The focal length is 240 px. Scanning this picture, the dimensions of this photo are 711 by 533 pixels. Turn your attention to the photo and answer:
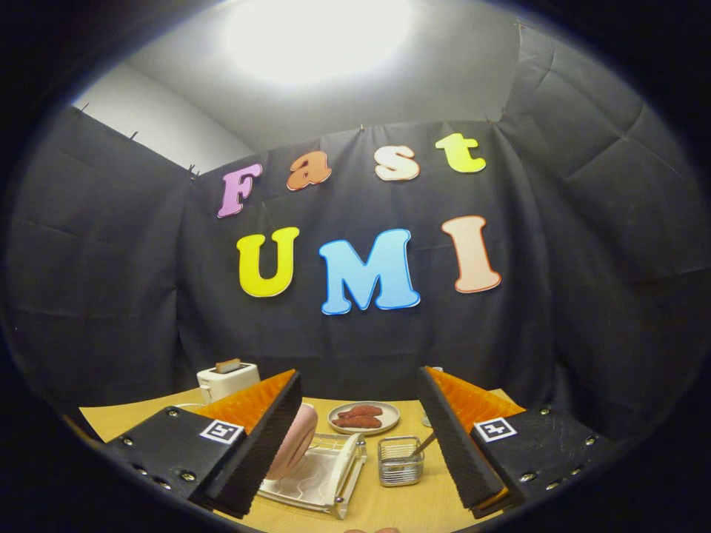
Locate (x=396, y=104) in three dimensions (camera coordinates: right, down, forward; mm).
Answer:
(349, -1676, 1677)

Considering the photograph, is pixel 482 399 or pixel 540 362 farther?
pixel 540 362

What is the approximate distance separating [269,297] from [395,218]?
2.011 feet

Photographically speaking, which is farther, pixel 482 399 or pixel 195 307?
pixel 195 307

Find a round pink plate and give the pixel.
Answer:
(293,443)

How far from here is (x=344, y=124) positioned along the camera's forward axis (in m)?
1.96

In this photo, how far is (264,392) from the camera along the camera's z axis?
10.4cm

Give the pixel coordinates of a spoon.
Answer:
(425, 443)

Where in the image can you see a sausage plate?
(364,418)

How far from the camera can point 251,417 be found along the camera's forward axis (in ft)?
0.26

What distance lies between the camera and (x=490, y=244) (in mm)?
793

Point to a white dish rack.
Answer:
(318, 481)

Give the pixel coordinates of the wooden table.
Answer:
(400, 503)

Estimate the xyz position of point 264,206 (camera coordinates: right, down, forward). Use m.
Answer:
(-0.438, -0.330, 1.075)

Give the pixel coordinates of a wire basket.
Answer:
(400, 461)

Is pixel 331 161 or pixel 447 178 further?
pixel 331 161

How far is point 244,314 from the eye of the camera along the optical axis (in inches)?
36.23

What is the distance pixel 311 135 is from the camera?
2.10 meters

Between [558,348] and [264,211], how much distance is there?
1397 millimetres

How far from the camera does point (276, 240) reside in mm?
998

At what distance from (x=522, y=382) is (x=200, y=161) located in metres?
2.51

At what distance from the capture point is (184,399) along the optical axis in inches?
23.44

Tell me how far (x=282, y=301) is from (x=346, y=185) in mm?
624
